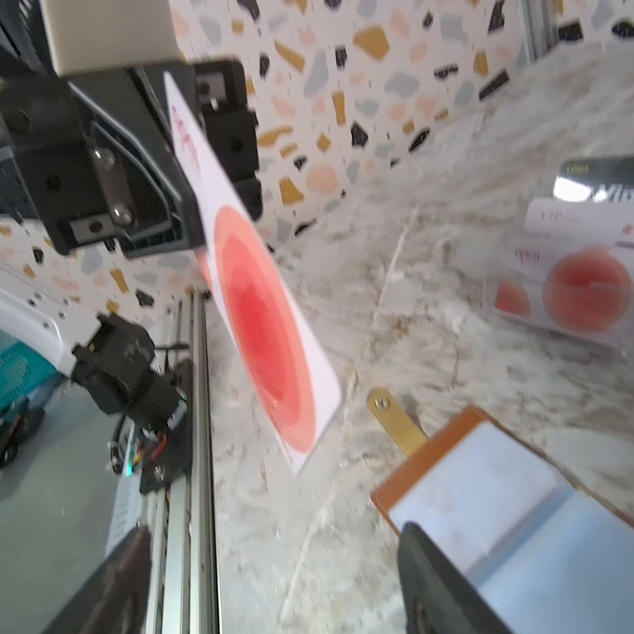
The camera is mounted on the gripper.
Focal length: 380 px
Q: If the photo were rotated a quarter turn clockwise, would the red circle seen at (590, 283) end up nearer the bottom or top?
A: Bottom.
Q: Which way, left or right, should the robot turn its wrist to bring the red circle to the middle of the picture?
A: Right.
